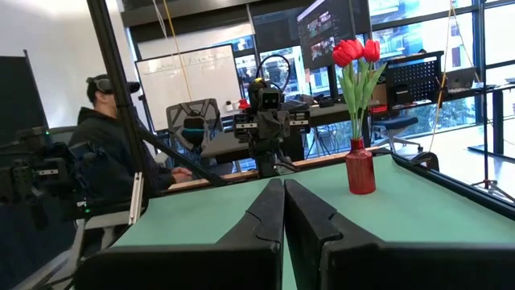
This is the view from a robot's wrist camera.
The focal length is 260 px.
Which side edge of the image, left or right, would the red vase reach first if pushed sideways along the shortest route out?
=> right
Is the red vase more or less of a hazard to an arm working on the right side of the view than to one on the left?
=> more
